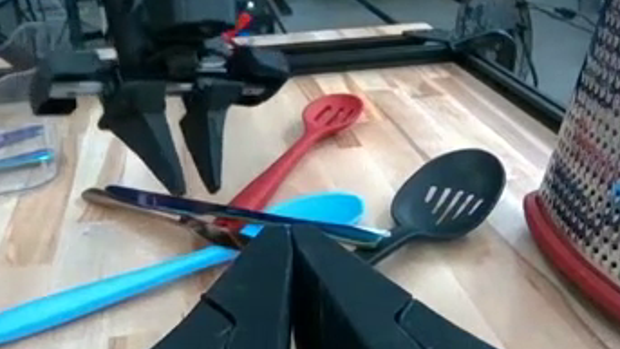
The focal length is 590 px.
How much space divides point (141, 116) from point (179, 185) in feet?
0.170

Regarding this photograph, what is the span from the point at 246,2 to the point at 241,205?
0.148 m

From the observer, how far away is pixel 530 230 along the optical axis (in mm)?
439

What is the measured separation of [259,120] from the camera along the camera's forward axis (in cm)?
60.9

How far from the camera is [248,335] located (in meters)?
0.066

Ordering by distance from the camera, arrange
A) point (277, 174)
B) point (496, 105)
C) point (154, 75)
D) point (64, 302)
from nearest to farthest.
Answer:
point (64, 302) < point (154, 75) < point (277, 174) < point (496, 105)

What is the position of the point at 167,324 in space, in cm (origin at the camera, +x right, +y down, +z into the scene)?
(-8.6, 9.0, 34.9)

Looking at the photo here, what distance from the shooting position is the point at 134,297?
0.368 meters

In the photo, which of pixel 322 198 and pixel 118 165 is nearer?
pixel 322 198

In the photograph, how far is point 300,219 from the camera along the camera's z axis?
0.399 metres

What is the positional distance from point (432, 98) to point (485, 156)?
0.721ft

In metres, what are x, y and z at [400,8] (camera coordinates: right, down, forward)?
(0.537, -1.010, 3.623)

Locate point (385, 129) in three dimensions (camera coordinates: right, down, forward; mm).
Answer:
(72, -45, 587)

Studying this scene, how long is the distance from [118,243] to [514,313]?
267 mm

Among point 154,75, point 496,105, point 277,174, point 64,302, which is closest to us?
point 64,302

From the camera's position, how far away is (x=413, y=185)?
1.498ft

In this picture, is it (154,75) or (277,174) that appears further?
(277,174)

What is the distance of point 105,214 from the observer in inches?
17.78

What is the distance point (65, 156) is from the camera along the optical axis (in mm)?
533

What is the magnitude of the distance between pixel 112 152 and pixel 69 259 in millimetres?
164

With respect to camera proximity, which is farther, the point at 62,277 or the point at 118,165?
the point at 118,165

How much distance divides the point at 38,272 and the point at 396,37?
1.871ft

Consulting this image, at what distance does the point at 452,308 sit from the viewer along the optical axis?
14.51 inches
